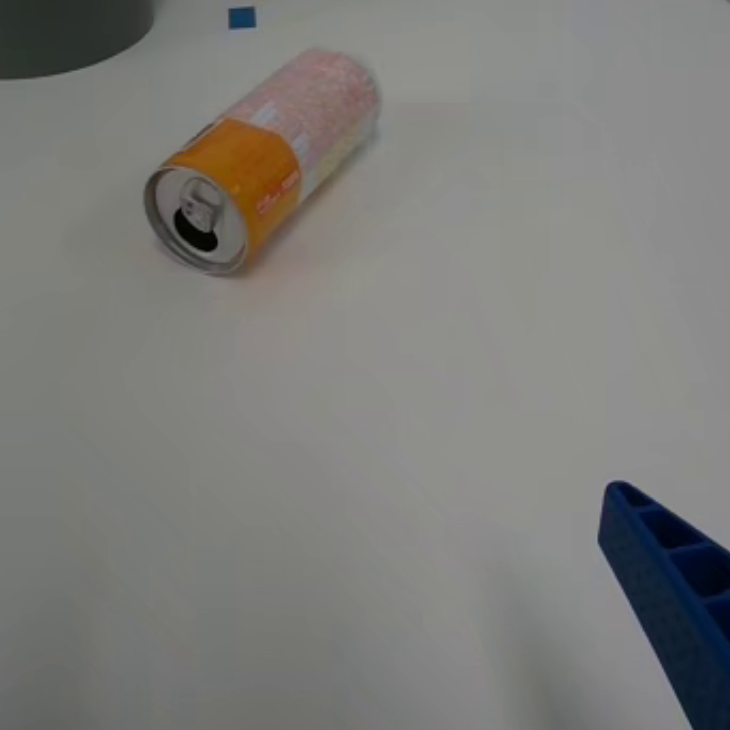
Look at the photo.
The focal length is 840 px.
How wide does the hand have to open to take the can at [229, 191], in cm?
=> approx. 5.1 cm
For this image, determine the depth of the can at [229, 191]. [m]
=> approx. 0.332 m
